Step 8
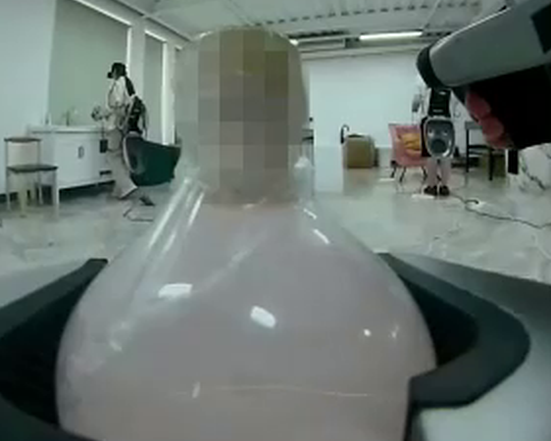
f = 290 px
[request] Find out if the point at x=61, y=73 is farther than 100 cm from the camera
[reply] yes
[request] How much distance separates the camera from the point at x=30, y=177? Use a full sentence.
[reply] The depth at the point at x=30, y=177 is 255 cm.
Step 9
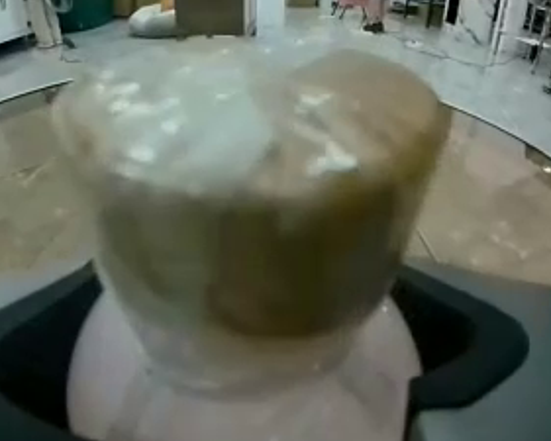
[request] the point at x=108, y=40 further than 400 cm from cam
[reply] no
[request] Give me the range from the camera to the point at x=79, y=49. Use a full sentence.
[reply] The range from the camera to the point at x=79, y=49 is 202 cm.
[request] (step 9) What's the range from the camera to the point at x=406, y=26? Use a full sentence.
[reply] The distance from the camera to the point at x=406, y=26 is 350 cm.
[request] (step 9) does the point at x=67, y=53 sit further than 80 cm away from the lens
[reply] yes
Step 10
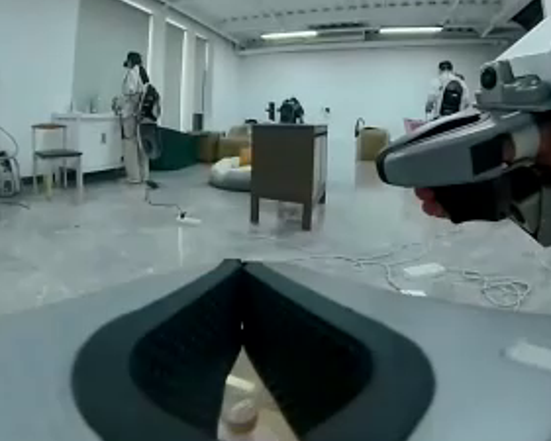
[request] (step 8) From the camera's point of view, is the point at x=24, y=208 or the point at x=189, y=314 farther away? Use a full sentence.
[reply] Of the point at x=189, y=314 and the point at x=24, y=208, the one with the larger depth is the point at x=24, y=208.
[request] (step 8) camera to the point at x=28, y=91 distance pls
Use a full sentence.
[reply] The distance from the camera to the point at x=28, y=91 comes out to 229 cm.
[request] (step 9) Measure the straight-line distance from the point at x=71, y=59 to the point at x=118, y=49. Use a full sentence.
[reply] As the crow flies, the point at x=71, y=59 to the point at x=118, y=49 is 43 cm.
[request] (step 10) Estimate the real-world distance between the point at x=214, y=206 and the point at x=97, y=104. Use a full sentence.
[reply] The direct distance between the point at x=214, y=206 and the point at x=97, y=104 works out to 223 cm.
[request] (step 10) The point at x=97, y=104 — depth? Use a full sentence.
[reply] Measured from the camera, the point at x=97, y=104 is 320 cm away.
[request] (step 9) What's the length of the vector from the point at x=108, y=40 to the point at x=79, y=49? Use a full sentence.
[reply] A straight line from the point at x=108, y=40 to the point at x=79, y=49 would be 44 cm long.
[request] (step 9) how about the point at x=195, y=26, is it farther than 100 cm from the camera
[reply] yes
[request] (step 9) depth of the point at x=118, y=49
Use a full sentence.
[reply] The camera sees the point at x=118, y=49 at a depth of 203 cm.
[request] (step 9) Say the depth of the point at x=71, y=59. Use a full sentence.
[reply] The point at x=71, y=59 has a depth from the camera of 179 cm.
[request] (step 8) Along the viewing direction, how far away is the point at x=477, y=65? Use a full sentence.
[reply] Seen from the camera, the point at x=477, y=65 lies at a depth of 11 cm.
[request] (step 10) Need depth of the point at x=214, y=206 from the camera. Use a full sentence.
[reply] The depth at the point at x=214, y=206 is 274 cm.
